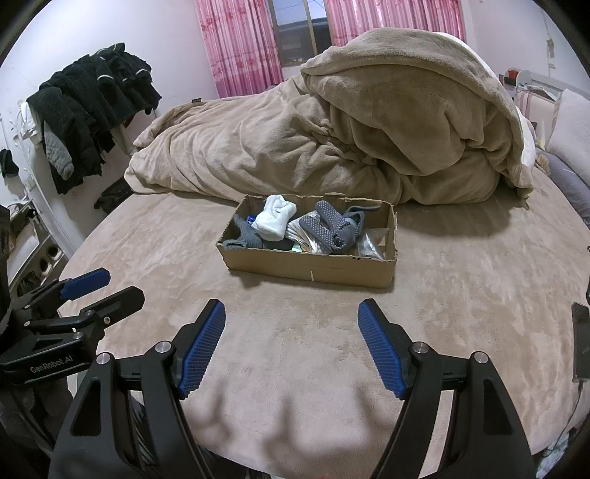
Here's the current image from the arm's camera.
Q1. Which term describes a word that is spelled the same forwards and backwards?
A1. A palindrome

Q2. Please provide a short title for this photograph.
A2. Robot Grippers Facing a Bed

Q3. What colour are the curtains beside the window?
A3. Pink

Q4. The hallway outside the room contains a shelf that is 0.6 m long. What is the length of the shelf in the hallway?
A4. 0.6 m

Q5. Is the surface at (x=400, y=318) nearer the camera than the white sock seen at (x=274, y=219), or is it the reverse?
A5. the surface at (x=400, y=318)

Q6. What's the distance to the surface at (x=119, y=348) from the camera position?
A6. 26.7 centimetres

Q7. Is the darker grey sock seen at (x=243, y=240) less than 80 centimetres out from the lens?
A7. yes

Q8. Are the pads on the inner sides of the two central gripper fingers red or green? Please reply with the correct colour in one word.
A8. Blue

